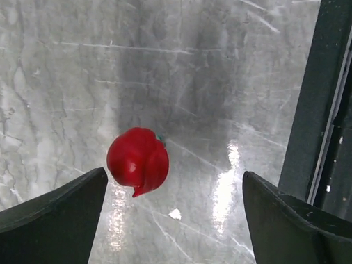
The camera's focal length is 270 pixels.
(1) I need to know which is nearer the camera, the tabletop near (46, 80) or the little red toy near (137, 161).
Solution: the little red toy
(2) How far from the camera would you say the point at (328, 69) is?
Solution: 18.6 centimeters
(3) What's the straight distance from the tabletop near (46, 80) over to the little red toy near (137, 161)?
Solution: 9.3 centimeters
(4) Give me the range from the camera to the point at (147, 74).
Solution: 18.4 centimeters
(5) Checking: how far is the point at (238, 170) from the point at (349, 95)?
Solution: 9.3 centimeters
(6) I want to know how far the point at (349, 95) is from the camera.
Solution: 18.7 centimeters
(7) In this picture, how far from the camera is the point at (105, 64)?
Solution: 18.3 centimeters
